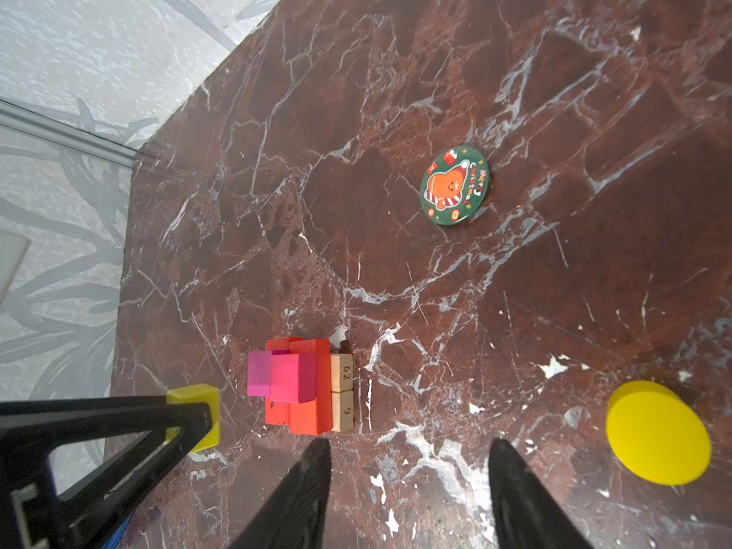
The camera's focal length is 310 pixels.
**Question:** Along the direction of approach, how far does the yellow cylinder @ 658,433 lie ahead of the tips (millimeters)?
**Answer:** 14 millimeters

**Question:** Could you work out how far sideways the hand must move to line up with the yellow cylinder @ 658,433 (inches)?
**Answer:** Right 3.7 inches

